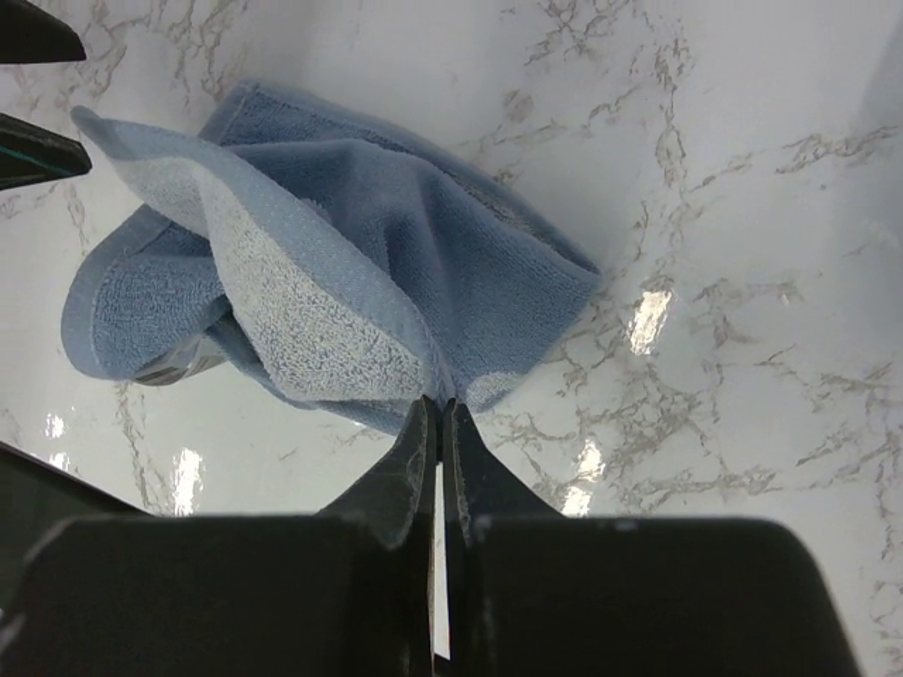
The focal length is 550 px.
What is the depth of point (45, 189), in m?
0.31
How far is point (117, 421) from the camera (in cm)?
33.0
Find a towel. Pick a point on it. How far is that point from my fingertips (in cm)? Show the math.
Where the fingertips would meet: at (441, 417), depth ≈ 14.9 cm
Towel: at (364, 274), depth ≈ 15.7 cm
Ahead = object depth - fingertip depth = 15.7 - 14.9 = 0.8 cm
Right of the fingertips ≈ -2.2 cm
Down from the fingertips ≈ -3.9 cm
Total distance = √(ahead² + right² + down²) = √(0.8² + (-2.2)² + (-3.9)²) = 4.5 cm
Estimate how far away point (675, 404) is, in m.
0.24
